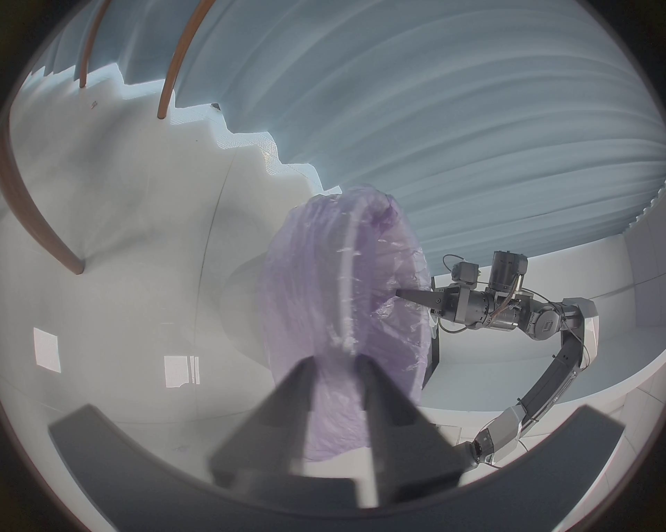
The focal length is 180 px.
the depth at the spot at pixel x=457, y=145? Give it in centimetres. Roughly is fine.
44 cm
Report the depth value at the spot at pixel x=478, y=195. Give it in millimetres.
644 mm
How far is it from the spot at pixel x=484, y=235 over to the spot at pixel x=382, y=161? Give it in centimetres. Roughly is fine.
95 cm
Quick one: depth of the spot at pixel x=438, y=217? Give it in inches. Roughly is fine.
34 in
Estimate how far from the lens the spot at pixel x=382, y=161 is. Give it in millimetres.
545 mm
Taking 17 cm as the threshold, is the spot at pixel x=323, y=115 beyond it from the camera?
yes
